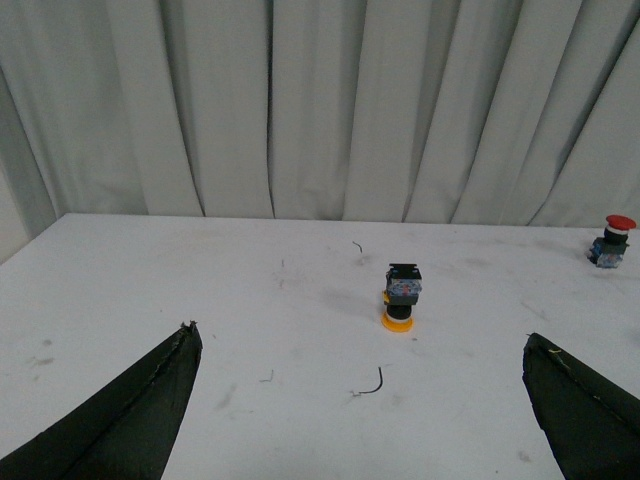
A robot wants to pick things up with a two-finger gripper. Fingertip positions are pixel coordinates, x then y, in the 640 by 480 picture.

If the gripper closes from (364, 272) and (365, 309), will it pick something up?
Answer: No

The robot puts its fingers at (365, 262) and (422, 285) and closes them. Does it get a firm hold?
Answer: No

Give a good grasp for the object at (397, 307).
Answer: [[370, 294], [430, 292]]

